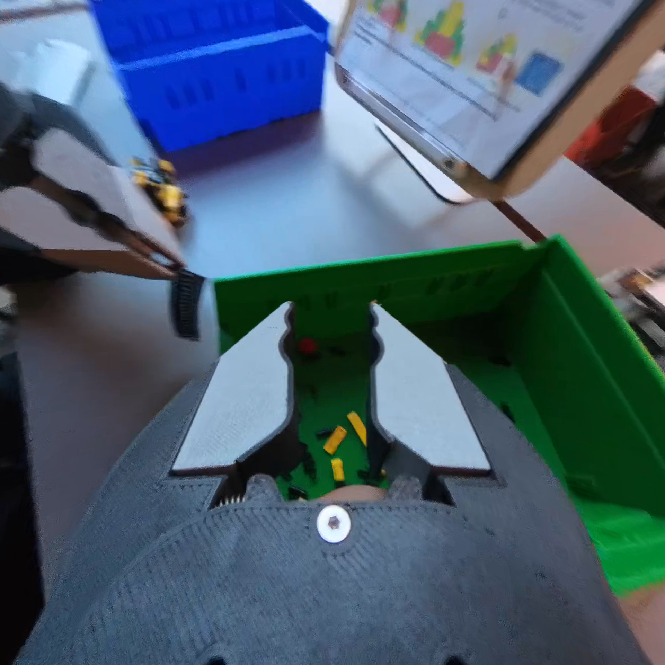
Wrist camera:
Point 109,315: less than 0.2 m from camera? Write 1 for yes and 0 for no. 0
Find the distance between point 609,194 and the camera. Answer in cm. 40.1 cm, roughly.
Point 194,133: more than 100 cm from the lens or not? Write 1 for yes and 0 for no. 0
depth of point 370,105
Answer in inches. Roughly 13.9 in from the viewpoint.
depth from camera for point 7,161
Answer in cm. I'd say 15.3 cm.
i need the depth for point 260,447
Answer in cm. Roughly 6.7 cm.
